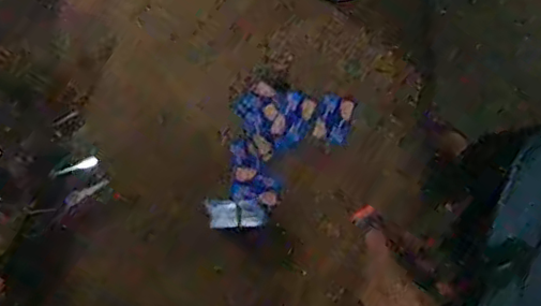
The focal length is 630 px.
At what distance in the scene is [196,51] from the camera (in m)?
0.72

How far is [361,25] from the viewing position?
663mm

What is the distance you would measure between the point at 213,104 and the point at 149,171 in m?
0.10

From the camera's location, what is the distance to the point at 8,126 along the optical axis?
66.3 centimetres

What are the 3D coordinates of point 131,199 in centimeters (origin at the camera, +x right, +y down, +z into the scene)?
(-14.0, 4.6, 66.0)

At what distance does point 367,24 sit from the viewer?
66.1 cm

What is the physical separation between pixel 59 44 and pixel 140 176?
6.68 inches

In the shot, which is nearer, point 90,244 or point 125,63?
point 90,244

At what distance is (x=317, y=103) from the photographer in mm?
682

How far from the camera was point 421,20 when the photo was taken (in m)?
0.64

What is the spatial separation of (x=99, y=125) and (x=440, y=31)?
0.37 metres

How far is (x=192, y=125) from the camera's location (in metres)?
0.70

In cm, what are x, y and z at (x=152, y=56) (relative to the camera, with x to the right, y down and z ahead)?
(-13.0, -10.8, 71.2)

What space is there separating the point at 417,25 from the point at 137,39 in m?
0.31

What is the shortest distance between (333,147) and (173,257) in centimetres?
19.9

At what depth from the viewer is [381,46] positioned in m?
0.66

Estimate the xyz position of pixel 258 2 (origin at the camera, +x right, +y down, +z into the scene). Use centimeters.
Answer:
(-1.3, -17.2, 72.0)

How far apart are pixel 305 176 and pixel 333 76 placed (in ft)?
0.37

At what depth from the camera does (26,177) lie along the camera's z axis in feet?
2.13

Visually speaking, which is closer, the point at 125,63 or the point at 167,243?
the point at 167,243
